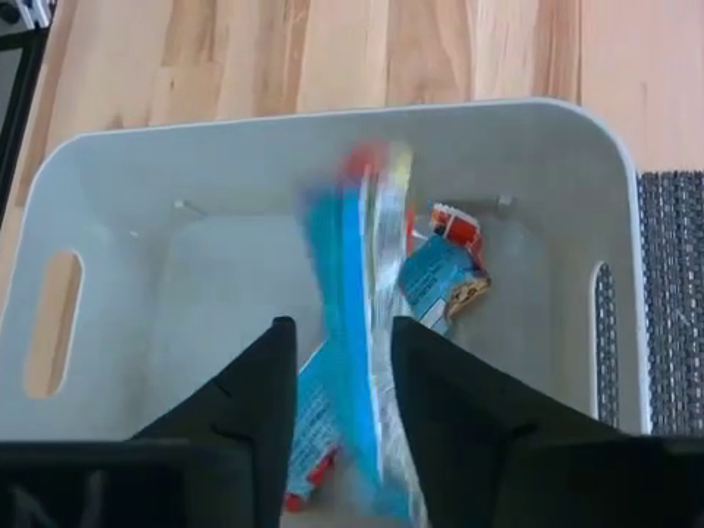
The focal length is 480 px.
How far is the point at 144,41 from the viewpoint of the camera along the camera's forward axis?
0.911 feet

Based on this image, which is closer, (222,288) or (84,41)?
(222,288)

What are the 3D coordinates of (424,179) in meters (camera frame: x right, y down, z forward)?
(0.026, -0.031, 0.177)

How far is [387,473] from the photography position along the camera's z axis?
16.5cm

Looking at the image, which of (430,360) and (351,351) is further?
(351,351)

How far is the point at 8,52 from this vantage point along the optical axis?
61.19 inches

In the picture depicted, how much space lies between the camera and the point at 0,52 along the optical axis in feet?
5.122

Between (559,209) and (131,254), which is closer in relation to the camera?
(559,209)

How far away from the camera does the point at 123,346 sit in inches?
8.24

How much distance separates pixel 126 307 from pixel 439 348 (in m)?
0.170

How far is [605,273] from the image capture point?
0.135m

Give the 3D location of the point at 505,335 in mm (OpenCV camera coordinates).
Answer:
(59, 28, 193)

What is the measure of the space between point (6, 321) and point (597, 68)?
257 millimetres

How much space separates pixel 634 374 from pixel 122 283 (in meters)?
0.193

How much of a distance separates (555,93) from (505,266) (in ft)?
0.266

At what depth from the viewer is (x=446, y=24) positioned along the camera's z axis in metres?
0.233

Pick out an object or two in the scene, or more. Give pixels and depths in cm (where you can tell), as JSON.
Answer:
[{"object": "tub", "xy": [209, 147], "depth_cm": 16.8}, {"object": "bright blue bar", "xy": [346, 294]}]

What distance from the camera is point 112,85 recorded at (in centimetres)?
27.7
